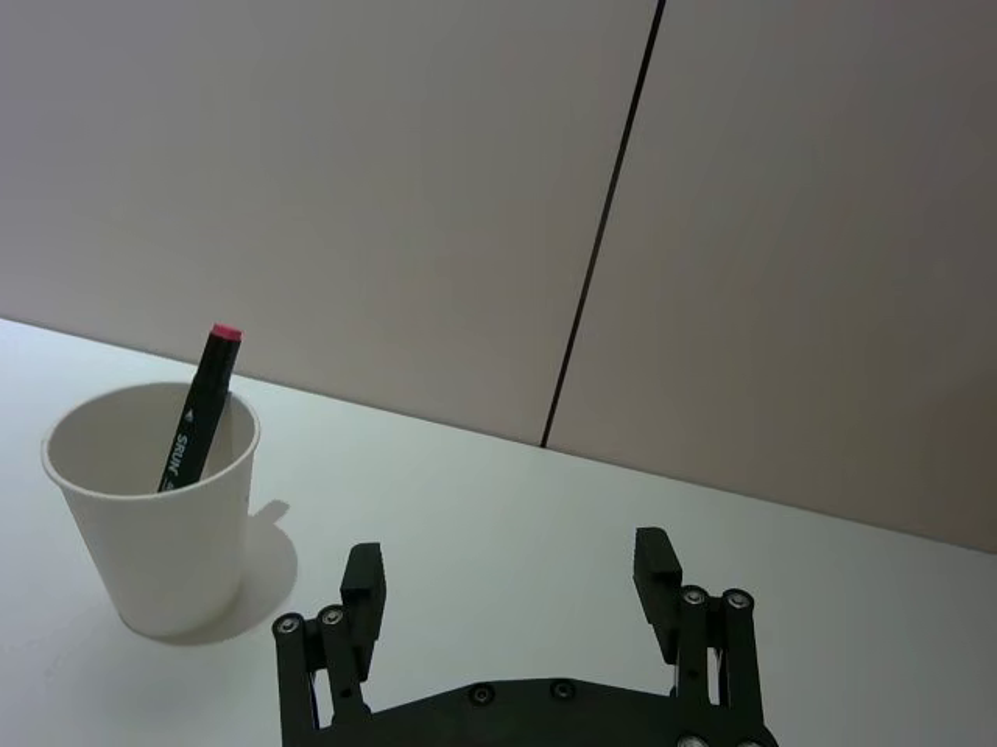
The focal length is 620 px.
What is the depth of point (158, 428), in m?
0.319
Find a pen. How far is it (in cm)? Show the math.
Position in the image: (198, 408)
Endpoints: (185, 406), (220, 417)
Apparent size = √((220 − 185)² + (417 − 406)²) = 37 px
Real size ≈ 1.8 cm
Distance = focal length × real size ÷ apparent size = 620 × 1.8 ÷ 37 = 30.2 cm
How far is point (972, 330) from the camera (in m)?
0.408
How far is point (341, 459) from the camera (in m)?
0.462
